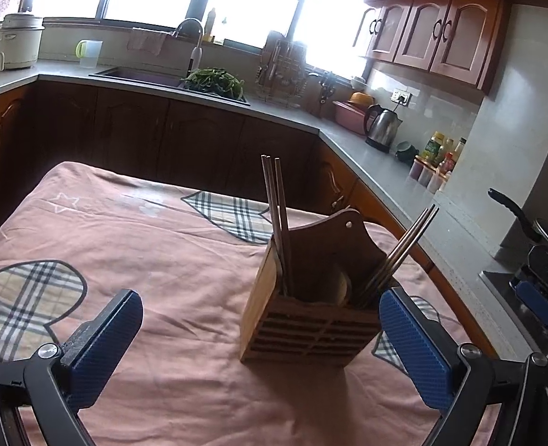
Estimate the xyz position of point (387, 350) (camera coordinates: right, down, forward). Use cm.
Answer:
(17.1, 19.1, 38.4)

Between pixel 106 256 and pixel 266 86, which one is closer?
pixel 106 256

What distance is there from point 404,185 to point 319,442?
37.13 inches

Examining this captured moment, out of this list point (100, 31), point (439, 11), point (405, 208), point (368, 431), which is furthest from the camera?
point (100, 31)

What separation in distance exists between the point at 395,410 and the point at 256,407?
0.600ft

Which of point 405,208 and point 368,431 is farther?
point 405,208

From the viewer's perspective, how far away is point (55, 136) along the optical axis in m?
1.079

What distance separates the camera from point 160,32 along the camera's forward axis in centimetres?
135.6

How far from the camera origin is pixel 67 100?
3.292 ft

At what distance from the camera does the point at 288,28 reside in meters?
1.670

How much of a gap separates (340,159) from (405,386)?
93.7 centimetres

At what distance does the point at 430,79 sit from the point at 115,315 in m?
1.640

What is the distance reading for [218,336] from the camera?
32.5cm

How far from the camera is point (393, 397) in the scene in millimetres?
310

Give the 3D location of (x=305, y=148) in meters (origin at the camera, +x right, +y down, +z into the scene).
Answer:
(0.154, -0.362, 1.382)

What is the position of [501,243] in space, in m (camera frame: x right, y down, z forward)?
(0.710, 0.077, 0.702)

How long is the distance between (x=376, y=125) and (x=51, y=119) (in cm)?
167.8

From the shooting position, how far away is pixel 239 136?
4.262 feet

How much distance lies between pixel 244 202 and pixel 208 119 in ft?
2.569

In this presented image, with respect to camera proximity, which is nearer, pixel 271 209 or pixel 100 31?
pixel 271 209

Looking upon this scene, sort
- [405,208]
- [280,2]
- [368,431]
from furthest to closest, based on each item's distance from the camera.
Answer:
[280,2]
[405,208]
[368,431]

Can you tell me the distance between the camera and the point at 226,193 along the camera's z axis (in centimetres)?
145.8

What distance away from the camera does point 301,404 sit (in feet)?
0.915
